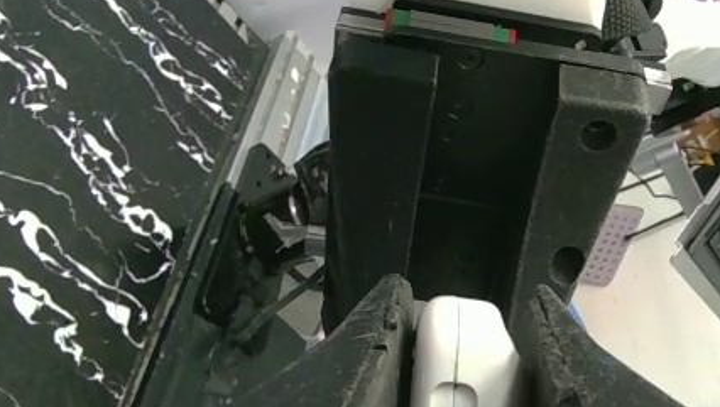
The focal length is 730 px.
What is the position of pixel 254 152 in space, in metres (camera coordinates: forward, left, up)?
(0.685, 0.091, 0.046)

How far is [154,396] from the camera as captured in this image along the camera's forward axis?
49.8cm

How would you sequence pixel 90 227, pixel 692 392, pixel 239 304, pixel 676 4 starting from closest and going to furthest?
1. pixel 676 4
2. pixel 90 227
3. pixel 239 304
4. pixel 692 392

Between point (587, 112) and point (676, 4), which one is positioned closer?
point (587, 112)

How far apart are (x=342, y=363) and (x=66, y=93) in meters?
0.491

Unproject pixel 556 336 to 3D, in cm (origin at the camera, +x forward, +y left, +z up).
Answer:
(10.4, -2.9, -2.0)

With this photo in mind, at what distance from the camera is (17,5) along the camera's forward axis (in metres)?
0.533

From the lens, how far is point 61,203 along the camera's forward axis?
1.631ft

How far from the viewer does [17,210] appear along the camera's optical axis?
0.469 meters

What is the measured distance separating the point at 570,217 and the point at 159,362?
404 millimetres

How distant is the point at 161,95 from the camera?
62.0cm

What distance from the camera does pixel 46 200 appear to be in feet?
1.602

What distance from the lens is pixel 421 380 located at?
0.110 meters

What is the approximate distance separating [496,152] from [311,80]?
684 mm

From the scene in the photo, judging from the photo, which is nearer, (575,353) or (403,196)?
(575,353)

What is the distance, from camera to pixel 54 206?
49.3 centimetres

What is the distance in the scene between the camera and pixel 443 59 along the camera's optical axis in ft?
0.522

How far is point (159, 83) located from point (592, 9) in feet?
1.677

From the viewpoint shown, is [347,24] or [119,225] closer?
[347,24]

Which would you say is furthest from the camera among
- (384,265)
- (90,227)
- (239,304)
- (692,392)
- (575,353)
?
(692,392)

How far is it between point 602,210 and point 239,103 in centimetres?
57.9

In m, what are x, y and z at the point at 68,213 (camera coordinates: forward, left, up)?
(0.499, 0.182, -0.006)

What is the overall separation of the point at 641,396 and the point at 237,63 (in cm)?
68.6
